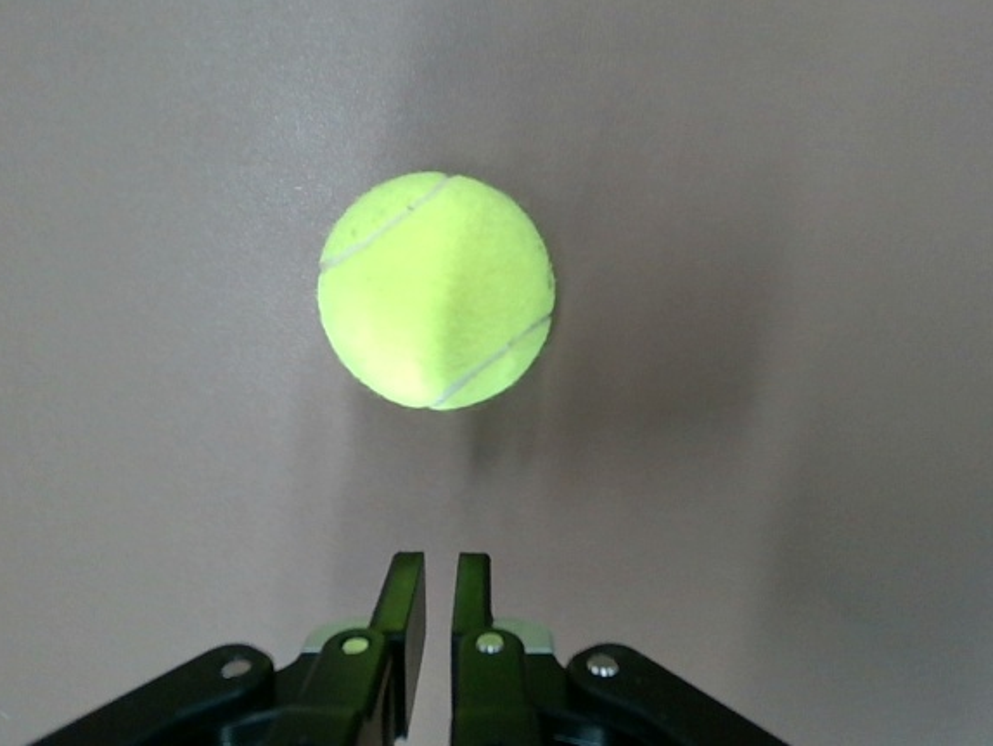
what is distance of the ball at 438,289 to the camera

Its depth is about 6.8 inches.

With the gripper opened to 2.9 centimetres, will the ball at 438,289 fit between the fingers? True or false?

false

